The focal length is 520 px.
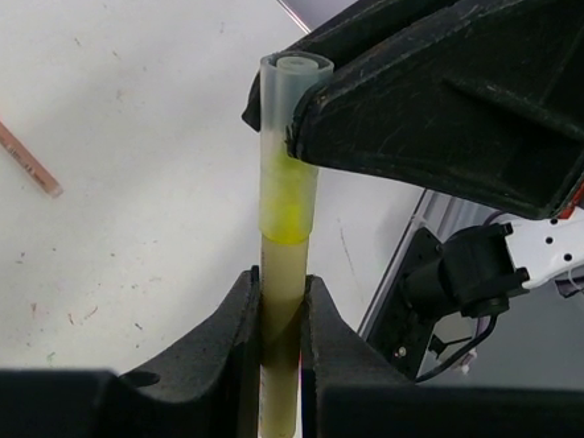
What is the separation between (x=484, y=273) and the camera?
0.49 metres

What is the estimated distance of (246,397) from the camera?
0.322 feet

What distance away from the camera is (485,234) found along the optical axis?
0.50m

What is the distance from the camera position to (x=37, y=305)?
387 mm

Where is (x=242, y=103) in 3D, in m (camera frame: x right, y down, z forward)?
(-0.055, -0.130, 0.587)

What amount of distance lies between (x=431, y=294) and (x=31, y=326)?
38.7cm

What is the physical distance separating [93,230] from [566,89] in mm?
389

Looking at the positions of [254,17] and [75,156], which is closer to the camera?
[75,156]

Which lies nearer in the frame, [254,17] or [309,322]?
[309,322]

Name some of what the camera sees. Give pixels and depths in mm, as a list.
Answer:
- yellow-green cap [279,116]: 97 mm
- olive pen [280,252]: 119 mm

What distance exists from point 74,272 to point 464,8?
38.2cm

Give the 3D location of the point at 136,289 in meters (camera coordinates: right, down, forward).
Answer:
(-0.129, 0.059, 0.434)

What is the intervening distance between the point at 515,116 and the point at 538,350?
0.71 metres

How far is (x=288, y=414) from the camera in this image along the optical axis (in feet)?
0.48

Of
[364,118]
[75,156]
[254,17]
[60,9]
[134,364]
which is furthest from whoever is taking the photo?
[254,17]

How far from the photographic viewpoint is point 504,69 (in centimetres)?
11.1

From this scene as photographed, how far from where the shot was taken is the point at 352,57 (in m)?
0.11

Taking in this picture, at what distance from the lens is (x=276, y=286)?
0.12 metres
